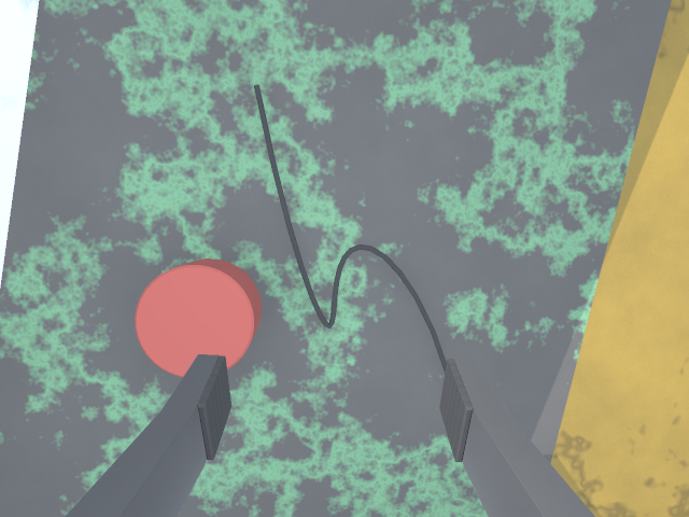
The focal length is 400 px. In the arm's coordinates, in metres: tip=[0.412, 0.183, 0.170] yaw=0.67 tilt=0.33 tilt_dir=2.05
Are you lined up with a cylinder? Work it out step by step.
Cylinder: at (197, 315)
Going straight down, the gripper lands at: (325, 305)
Gap right in the picture ~ -0.063 m
Gap up in the picture ~ 0.003 m
Picture right, in the arm's axes = (cos(yaw), sin(yaw)) = (cos(0.67), sin(0.67)) = (0.784, 0.621)
Picture up, in the arm's axes = (-sin(yaw), cos(yaw)) = (-0.621, 0.784)
Move = gap right * picture right + gap up * picture up = -0.063 * (0.784, 0.621) + 0.003 * (-0.621, 0.784) = (-0.051, -0.037) m
New position = tip + move = (0.412, 0.183) + (-0.051, -0.037) = (0.361, 0.146) m
Length of the move = sqrt((-0.051)**2 + (-0.037)**2) = 0.063 m
Lined up (within 0.02 m)? 0.063 >= 0.02, so no
